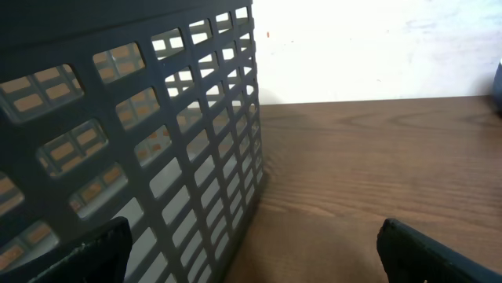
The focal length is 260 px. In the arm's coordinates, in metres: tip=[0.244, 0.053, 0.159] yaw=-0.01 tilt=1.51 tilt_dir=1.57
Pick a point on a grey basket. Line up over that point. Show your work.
Grey basket: at (131, 134)
Spot straight below the gripper: below the image
Offset right in the image ≈ -0.053 m
Offset up in the image ≈ 0.041 m
Image right, in the arm's axes = (cos(yaw), sin(yaw)) = (cos(-0.01), sin(-0.01)) = (1.000, -0.010)
Image up, in the arm's axes = (-sin(yaw), cos(yaw)) = (0.010, 1.000)
Move = offset right · image right + offset up · image up = -0.053 · (1.000, -0.010) + 0.041 · (0.010, 1.000) = (-0.053, 0.042) m
Goal = tip + move = (0.244, 0.053) + (-0.053, 0.042) = (0.191, 0.095) m
Length of the move = √((-0.053)² + 0.042²) = 0.068 m
Lined up before moving (within 0.02 m)? 0.068 ≥ 0.02, so no
